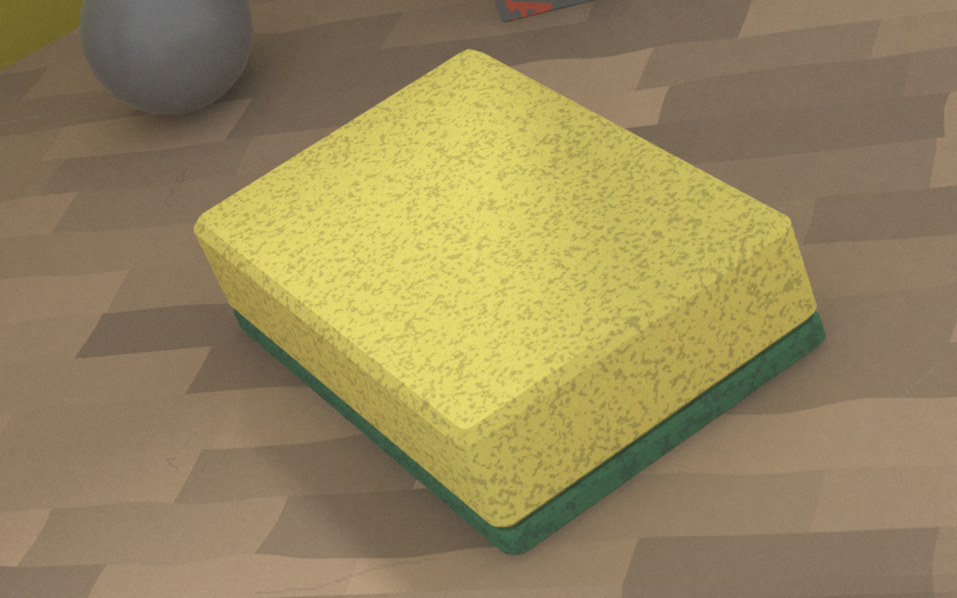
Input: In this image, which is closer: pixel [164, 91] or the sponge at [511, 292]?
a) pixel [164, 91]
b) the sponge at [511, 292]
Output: b)
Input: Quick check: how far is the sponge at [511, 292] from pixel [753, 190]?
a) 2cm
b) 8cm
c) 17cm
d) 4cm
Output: b)
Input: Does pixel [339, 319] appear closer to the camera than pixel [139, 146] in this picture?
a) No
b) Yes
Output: b)
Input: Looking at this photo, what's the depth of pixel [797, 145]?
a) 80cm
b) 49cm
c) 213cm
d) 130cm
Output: b)
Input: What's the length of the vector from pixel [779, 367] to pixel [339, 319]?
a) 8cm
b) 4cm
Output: a)
